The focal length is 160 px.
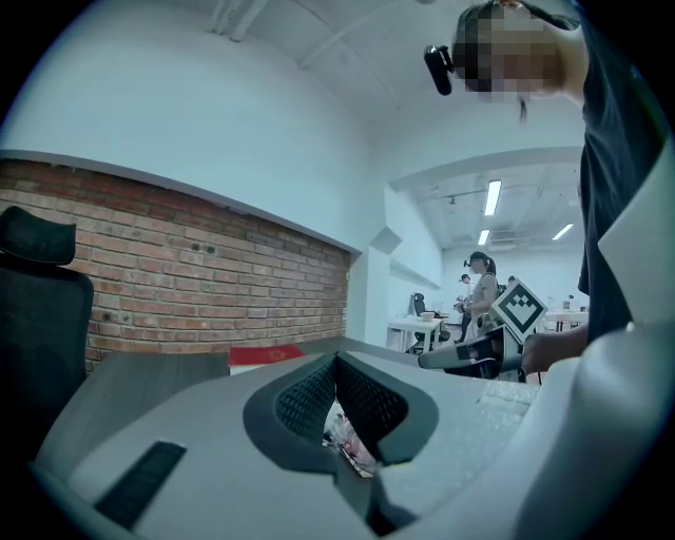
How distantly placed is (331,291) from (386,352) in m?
0.634

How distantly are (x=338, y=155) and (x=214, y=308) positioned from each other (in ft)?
4.711

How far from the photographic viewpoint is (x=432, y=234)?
4.102 metres

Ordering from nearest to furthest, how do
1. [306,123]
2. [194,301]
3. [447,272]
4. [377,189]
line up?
[194,301]
[306,123]
[377,189]
[447,272]

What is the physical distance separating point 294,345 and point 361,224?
110.5cm

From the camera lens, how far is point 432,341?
6.671 ft

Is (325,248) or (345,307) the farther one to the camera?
(345,307)

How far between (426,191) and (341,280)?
9.147 ft

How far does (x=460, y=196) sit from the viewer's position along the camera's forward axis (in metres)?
2.606

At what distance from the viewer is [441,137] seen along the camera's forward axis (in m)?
1.076

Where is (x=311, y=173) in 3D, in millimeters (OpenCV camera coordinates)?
(-168, -661, 979)

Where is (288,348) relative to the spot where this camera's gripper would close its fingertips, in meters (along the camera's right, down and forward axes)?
(-0.213, 0.284, 0.517)

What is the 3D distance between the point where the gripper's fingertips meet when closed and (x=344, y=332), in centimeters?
133.3

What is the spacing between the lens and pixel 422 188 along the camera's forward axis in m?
2.685

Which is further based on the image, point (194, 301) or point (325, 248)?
point (325, 248)

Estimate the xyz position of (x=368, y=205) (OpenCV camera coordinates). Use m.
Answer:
(0.298, -0.603, 1.393)

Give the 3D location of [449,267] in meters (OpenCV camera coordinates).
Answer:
(3.914, -0.099, 4.813)

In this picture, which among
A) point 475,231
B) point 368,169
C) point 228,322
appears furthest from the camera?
point 475,231

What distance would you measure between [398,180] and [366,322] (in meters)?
1.370

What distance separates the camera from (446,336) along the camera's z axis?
7.234 ft

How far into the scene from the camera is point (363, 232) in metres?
1.384

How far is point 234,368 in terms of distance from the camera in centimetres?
40.0

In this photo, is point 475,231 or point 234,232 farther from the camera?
point 475,231

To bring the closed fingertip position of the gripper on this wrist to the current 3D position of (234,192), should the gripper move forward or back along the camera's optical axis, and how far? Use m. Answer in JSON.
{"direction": "forward", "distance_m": 0.517}

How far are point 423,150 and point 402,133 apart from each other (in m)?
0.415

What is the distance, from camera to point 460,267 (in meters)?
4.585

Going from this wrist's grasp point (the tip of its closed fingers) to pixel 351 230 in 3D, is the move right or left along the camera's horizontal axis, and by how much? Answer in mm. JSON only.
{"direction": "right", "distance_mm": 118}
